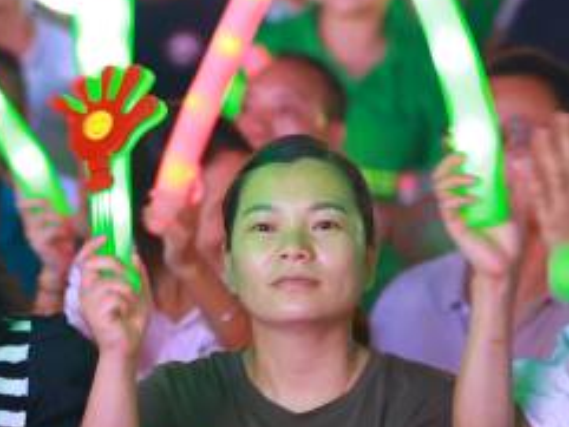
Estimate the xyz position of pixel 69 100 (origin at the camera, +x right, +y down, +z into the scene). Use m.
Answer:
(-0.29, -0.15, 5.28)

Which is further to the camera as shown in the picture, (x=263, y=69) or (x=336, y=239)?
(x=263, y=69)

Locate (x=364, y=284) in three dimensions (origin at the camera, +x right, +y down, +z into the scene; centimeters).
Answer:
(12, 10, 580)

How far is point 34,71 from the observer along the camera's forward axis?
31.0ft

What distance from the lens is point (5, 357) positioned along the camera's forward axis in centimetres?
566

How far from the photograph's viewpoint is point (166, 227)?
6.93 metres

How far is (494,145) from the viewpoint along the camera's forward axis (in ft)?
18.0

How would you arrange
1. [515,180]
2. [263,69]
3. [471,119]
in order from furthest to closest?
1. [263,69]
2. [515,180]
3. [471,119]

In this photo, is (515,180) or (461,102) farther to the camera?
(515,180)

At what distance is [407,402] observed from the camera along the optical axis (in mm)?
5751

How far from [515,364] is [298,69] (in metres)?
2.51

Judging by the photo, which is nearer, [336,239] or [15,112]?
[336,239]

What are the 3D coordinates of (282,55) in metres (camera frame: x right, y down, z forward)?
(-0.01, -0.34, 8.51)

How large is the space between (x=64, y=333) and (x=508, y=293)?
2.26 feet

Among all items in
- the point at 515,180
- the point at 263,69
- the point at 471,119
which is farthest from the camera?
the point at 263,69

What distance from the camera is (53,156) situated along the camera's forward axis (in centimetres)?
916

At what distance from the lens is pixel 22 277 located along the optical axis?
28.3 ft

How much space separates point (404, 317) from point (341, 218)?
5.92 ft

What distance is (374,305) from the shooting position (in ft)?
25.5

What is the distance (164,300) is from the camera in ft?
24.0

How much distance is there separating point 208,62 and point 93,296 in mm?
1064

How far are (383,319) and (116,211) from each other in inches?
92.4

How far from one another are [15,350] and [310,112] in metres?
2.63
